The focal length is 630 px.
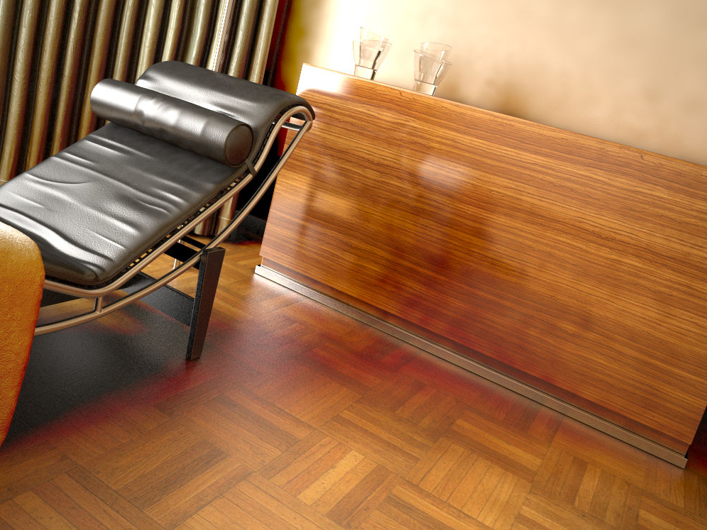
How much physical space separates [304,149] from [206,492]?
1443mm

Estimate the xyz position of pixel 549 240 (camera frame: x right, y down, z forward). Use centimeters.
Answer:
(64, -8, 206)

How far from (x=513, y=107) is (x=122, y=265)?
1662 mm

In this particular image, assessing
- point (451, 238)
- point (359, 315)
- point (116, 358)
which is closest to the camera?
point (116, 358)

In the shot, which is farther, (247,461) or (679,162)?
(679,162)

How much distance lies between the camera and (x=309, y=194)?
8.12 ft

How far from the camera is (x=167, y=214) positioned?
1634mm

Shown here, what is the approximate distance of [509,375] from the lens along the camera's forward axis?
2.23 meters

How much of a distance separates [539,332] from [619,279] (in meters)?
0.31

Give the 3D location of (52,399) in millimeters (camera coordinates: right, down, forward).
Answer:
(-712, 317, 1514)

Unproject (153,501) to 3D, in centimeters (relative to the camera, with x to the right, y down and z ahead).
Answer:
(-40, 47, 130)

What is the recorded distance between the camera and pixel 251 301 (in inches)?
93.3

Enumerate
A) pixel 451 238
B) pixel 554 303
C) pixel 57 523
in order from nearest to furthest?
pixel 57 523 < pixel 554 303 < pixel 451 238

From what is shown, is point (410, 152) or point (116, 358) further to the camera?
point (410, 152)

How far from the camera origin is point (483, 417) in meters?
1.98

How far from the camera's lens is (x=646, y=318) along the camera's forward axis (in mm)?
1962

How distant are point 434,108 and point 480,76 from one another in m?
0.47

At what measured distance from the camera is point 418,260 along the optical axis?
90.3 inches

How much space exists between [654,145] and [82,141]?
1.97m

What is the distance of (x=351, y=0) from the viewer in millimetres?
2737

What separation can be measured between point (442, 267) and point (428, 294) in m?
0.12

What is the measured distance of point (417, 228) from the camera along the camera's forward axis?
2277 mm

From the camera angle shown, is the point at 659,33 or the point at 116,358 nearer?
the point at 116,358
